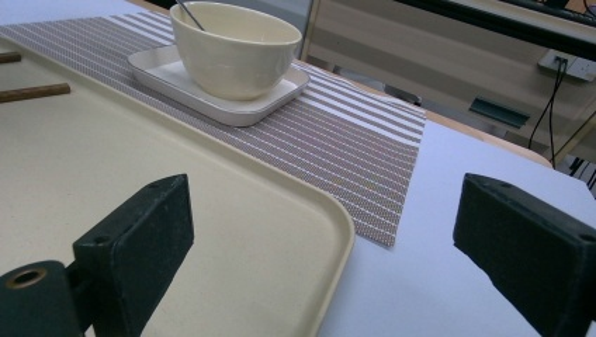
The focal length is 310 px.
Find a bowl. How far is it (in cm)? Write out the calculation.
Pixel: (236, 55)
Opposite edges: (174, 37), (287, 67)
Apparent span = √((287 - 174)² + (67 - 37)²) = 117 px
True span ≈ 9.9 cm
Depth = focal length · true span / apparent span = 310 · 9.9 / 117 = 26.2 cm
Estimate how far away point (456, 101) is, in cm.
129.0
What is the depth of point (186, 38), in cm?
24.9
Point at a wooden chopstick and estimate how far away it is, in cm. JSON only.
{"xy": [31, 93], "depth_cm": 22.9}
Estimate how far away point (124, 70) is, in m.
0.30
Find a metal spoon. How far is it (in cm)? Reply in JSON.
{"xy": [189, 14], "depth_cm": 28.9}
